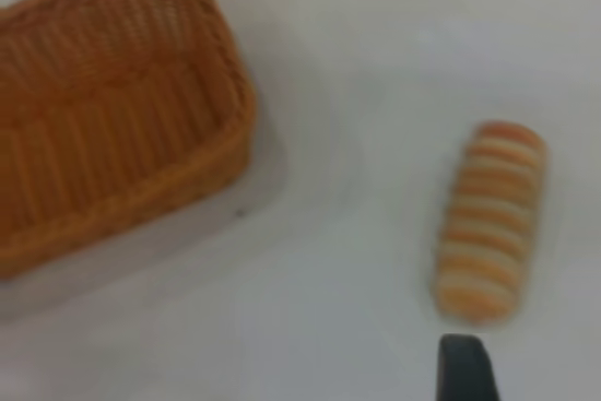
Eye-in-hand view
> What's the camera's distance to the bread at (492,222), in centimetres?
43.5
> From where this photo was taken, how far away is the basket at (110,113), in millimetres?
553
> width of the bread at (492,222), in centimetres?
6.4
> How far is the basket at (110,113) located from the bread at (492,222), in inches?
12.8
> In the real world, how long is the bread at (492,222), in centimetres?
14.0
